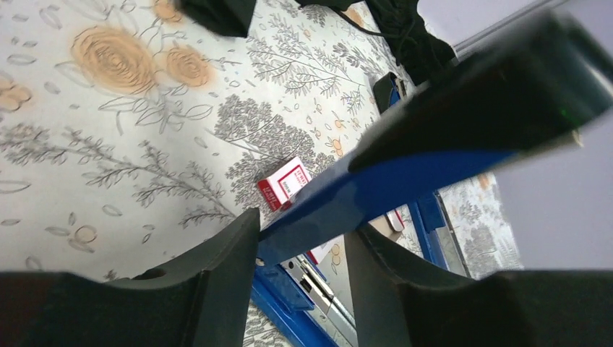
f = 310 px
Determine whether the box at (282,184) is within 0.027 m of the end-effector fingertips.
no

